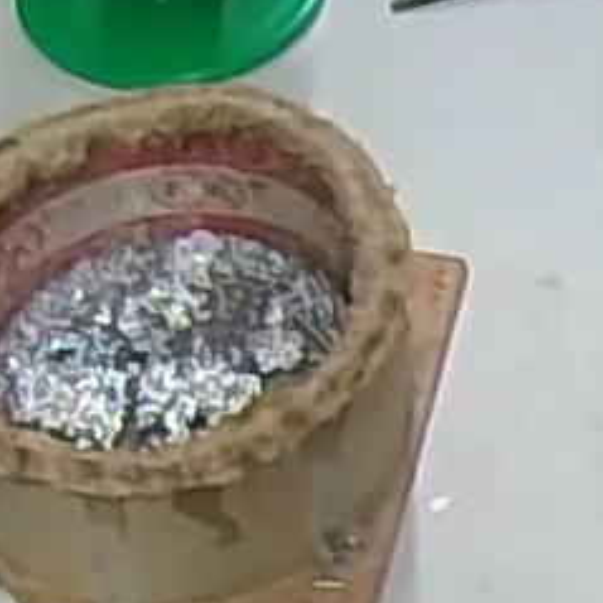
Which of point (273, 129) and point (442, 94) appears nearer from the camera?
point (273, 129)

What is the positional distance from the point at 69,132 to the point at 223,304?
4.5 cm

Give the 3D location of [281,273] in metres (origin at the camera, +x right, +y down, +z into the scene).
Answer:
(-0.004, -0.005, 0.313)

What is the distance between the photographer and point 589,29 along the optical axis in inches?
13.82

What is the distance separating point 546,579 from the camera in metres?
0.274

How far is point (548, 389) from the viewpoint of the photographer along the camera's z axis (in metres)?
0.296

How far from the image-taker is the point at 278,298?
0.310 m

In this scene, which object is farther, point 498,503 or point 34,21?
point 34,21

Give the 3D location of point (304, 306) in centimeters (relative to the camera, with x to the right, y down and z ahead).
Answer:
(0.1, 0.1, 30.8)

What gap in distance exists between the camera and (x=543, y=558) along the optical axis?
0.905 ft

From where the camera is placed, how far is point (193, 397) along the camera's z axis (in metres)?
0.295

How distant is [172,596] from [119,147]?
0.081 metres

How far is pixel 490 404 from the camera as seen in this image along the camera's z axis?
294 millimetres

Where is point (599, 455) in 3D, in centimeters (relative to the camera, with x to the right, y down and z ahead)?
(5.4, 2.8, 28.6)

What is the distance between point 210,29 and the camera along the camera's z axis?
0.360m

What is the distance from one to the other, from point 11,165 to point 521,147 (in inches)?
4.29

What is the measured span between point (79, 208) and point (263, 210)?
3.5 centimetres

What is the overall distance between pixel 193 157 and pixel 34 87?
0.069 m

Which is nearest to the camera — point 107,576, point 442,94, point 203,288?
point 107,576

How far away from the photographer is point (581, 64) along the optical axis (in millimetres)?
346

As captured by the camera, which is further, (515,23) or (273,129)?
(515,23)

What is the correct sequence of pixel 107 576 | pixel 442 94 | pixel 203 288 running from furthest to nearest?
pixel 442 94 > pixel 203 288 > pixel 107 576

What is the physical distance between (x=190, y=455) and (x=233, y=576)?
1.42 inches
